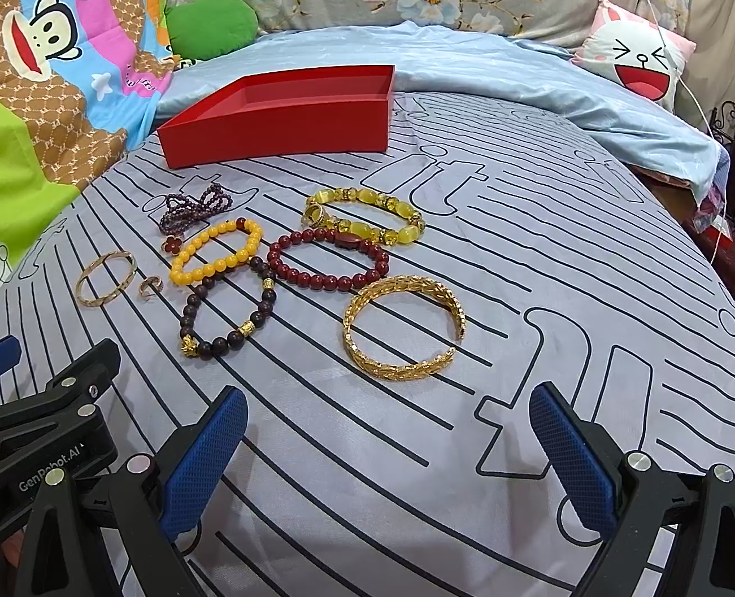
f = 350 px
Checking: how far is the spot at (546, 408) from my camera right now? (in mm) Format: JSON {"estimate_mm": 98}
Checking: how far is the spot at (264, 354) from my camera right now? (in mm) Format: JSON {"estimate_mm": 160}
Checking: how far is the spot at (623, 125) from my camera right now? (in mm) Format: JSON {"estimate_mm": 438}
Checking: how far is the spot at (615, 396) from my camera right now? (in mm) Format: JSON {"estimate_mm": 129}
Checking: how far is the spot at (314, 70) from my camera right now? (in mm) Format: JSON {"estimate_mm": 440}
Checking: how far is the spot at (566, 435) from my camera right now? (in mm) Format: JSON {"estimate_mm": 81}
